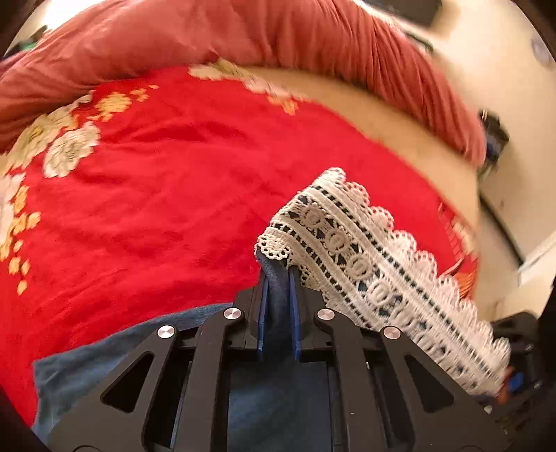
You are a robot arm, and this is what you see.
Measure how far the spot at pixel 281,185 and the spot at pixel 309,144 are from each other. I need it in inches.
around 3.2 inches

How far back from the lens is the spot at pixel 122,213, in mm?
around 151 millimetres

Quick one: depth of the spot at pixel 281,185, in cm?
around 20.0 centimetres

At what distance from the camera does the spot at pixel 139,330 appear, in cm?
around 8.9 centimetres

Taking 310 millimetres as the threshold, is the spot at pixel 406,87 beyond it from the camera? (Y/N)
Y

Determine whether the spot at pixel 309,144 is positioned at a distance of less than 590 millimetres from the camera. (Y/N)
Y

